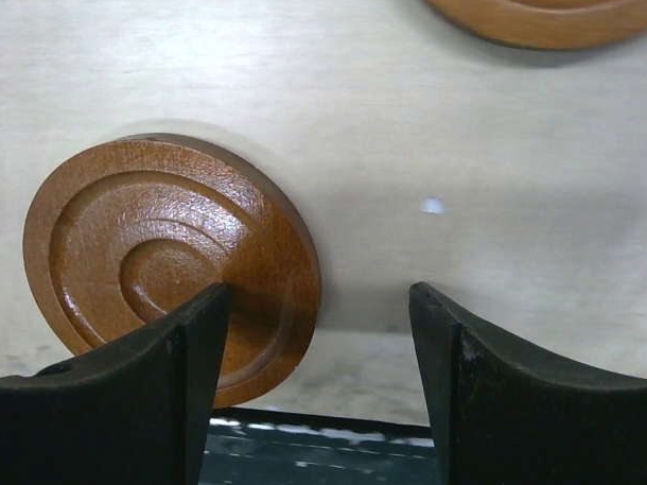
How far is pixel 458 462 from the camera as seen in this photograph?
3.88 inches

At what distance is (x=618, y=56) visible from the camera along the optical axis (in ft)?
0.371

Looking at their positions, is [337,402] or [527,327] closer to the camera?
[527,327]

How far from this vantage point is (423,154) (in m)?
0.128

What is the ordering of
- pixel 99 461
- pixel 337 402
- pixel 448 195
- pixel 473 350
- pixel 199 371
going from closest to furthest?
pixel 99 461, pixel 473 350, pixel 199 371, pixel 448 195, pixel 337 402

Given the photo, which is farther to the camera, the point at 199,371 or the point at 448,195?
the point at 448,195

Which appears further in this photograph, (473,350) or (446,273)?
(446,273)

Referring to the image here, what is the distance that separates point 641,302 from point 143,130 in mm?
176

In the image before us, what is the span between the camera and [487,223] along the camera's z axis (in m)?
0.135

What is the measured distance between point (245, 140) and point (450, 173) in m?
0.065

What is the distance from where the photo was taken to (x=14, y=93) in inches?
5.23

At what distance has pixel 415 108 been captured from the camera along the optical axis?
0.124 metres

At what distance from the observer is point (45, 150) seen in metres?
0.139

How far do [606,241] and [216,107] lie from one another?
0.131m

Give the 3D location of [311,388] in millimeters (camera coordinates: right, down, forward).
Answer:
(-5, 60, 169)

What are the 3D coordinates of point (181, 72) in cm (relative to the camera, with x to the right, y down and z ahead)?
(-4.3, -5.1, 12.6)

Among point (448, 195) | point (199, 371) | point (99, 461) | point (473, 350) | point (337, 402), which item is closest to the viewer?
point (99, 461)

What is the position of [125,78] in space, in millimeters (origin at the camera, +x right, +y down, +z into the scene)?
(-61, -51, 128)

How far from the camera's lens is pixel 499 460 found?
7.6 cm

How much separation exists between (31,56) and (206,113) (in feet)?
0.185

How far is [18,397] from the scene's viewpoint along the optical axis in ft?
0.152

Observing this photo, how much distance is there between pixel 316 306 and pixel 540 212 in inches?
3.12

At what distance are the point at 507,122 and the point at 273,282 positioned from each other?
0.293ft
